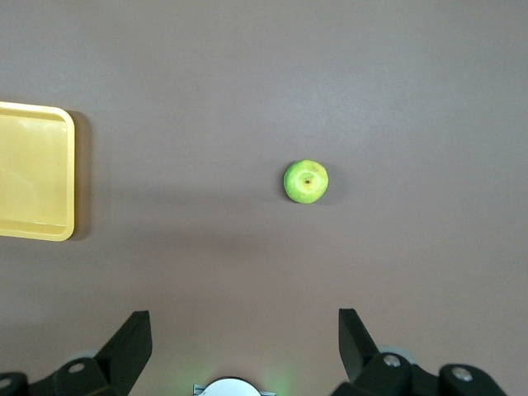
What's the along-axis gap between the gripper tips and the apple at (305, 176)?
approximately 41.5 cm
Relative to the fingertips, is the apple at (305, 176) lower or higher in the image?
higher
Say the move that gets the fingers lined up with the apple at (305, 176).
8.5 cm to the right, 5.2 cm up
